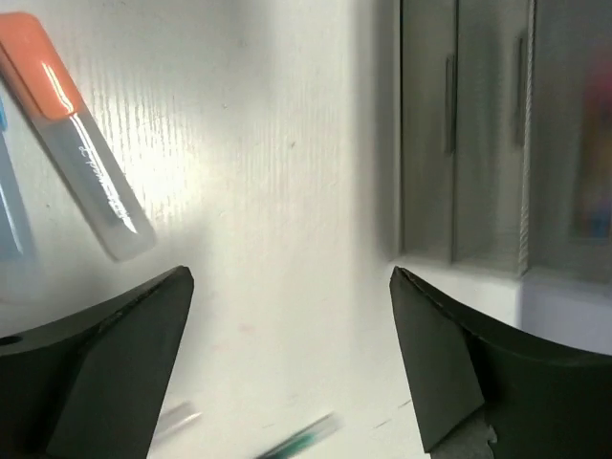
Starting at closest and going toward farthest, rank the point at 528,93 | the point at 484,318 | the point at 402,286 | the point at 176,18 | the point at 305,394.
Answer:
1. the point at 484,318
2. the point at 402,286
3. the point at 176,18
4. the point at 528,93
5. the point at 305,394

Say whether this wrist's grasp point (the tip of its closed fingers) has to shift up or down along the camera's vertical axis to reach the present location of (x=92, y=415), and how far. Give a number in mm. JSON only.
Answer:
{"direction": "down", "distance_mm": 24}

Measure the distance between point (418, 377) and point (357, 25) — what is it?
0.877 ft

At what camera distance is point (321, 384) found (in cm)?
29.3

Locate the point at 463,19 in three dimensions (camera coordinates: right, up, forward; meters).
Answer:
(0.111, 0.152, 0.261)

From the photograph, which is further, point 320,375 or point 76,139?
point 320,375

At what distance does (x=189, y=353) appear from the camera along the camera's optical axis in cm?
22.7

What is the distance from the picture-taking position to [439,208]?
0.287 meters

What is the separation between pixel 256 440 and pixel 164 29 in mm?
266

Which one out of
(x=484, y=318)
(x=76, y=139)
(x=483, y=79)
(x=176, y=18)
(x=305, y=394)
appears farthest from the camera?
(x=305, y=394)

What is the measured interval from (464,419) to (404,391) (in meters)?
0.301

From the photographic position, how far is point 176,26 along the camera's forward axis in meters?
0.208

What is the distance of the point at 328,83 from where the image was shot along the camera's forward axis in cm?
27.5

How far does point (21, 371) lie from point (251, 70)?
0.217m

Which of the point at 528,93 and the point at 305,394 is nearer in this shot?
the point at 528,93

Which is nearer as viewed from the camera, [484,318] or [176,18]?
[484,318]

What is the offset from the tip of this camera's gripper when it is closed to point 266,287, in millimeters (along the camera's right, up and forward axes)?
(-21, -19, 106)

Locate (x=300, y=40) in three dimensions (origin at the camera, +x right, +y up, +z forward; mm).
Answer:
(-4, 134, 257)

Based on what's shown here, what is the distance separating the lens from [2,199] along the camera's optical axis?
0.157 metres

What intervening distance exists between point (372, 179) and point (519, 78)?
0.400 ft

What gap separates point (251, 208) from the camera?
0.802 feet

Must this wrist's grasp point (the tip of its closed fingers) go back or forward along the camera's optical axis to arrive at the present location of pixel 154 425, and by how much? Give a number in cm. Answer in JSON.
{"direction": "back", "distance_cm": 3.1}

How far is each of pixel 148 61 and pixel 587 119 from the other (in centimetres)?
24.5

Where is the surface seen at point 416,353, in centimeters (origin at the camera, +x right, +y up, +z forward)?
(3.6, -3.8, 12.0)

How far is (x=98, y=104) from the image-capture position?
0.616ft

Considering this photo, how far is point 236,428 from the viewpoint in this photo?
250 mm

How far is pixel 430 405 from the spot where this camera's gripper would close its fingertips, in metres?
0.068
